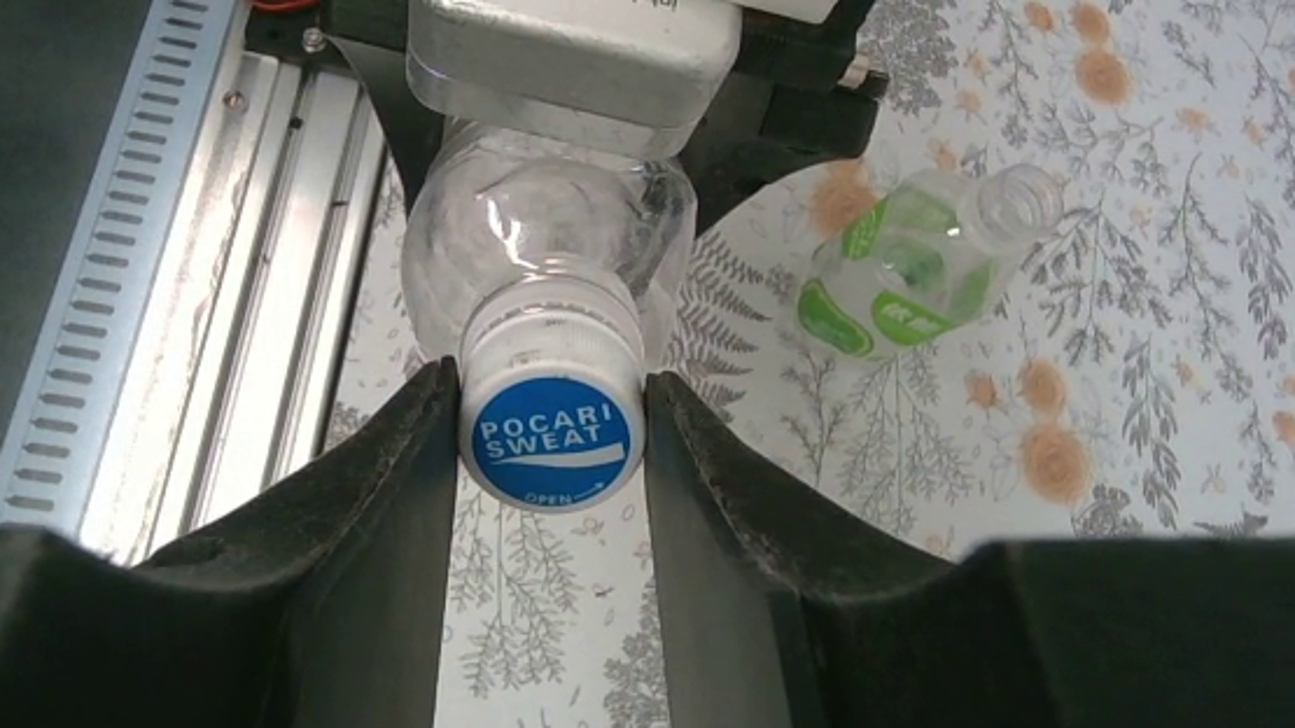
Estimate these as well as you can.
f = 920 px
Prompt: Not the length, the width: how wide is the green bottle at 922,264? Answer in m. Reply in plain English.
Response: For the green bottle at 922,264, the width is 0.062 m.

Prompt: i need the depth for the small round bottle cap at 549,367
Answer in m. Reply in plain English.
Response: Measured from the camera, the small round bottle cap at 549,367 is 0.136 m away.

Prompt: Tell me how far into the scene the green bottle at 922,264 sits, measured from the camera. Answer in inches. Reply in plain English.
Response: The z-distance from the camera to the green bottle at 922,264 is 15.1 in.

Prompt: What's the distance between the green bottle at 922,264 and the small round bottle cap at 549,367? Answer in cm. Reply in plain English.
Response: Between the green bottle at 922,264 and the small round bottle cap at 549,367, the distance is 29.1 cm.

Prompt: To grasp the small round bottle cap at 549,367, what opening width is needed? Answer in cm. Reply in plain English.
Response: From the image, the width of the small round bottle cap at 549,367 is estimated at 2.7 cm.

